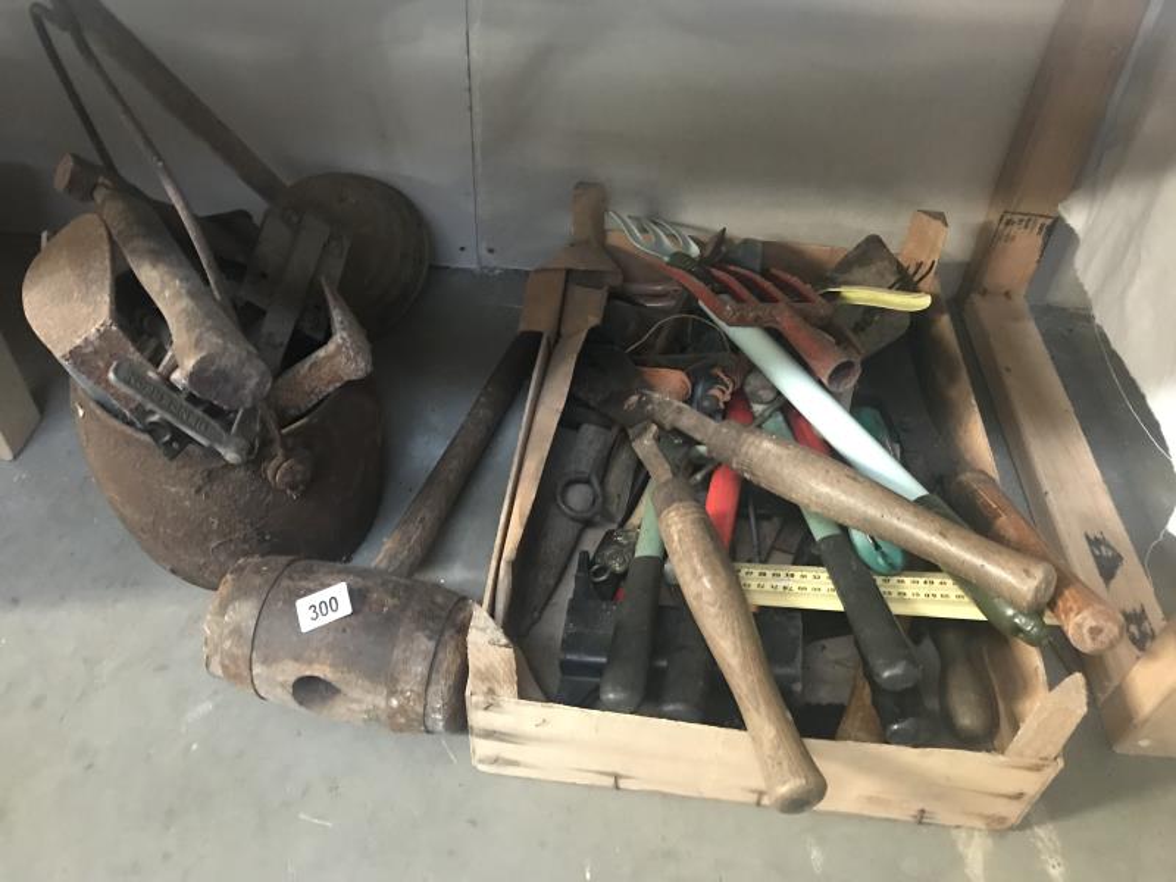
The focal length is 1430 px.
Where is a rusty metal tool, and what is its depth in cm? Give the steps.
Location: (818, 484)
Edge pixels: (579, 369), (1051, 590)
Apparent span = sqrt((1051 - 579)^2 + (590 - 369)^2) = 521 px
Real span: about 36.0 cm
Depth = focal length * real span / apparent span = 1430 * 36.0 / 521 = 98.8 cm
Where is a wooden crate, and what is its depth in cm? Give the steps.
Location: (726, 750)
Edge pixels: (519, 459), (1026, 807)
Apparent span = sqrt((1026 - 519)^2 + (807 - 459)^2) = 615 px
Real span: about 43.0 cm
Depth = focal length * real span / apparent span = 1430 * 43.0 / 615 = 100.0 cm
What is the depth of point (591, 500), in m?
1.158
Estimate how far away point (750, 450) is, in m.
1.038
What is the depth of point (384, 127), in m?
1.381
